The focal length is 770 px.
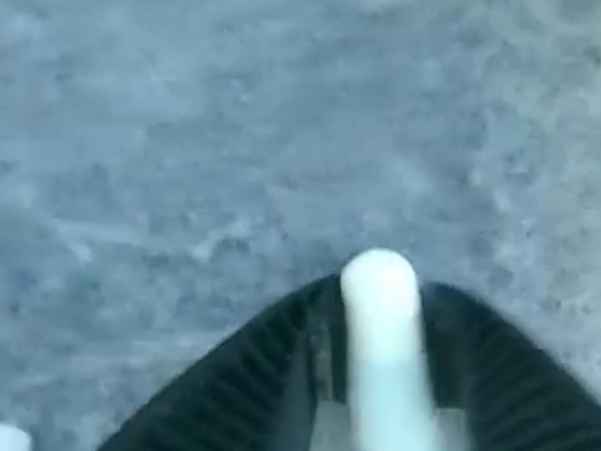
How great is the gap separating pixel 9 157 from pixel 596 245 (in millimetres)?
90

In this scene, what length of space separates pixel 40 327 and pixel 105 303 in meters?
0.010

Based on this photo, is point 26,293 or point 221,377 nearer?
point 221,377

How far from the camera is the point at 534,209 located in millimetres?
116

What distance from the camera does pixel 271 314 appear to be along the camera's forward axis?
0.392 feet

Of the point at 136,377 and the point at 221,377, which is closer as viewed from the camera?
the point at 221,377

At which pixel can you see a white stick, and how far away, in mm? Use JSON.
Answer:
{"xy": [383, 321], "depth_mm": 112}

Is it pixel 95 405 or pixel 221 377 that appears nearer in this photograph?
pixel 221 377

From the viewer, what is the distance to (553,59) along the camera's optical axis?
0.376 ft

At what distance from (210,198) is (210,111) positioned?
0.013 meters

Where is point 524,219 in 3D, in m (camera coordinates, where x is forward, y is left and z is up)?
(0.117, -0.034, 0.001)

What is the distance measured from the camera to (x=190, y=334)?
0.407 ft

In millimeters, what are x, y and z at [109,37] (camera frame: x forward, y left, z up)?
(119, 28, 28)

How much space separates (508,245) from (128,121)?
0.199ft

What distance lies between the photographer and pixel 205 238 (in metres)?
0.122

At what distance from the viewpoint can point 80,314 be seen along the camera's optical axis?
125mm

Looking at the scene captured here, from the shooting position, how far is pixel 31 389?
0.128m

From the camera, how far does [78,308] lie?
125 millimetres
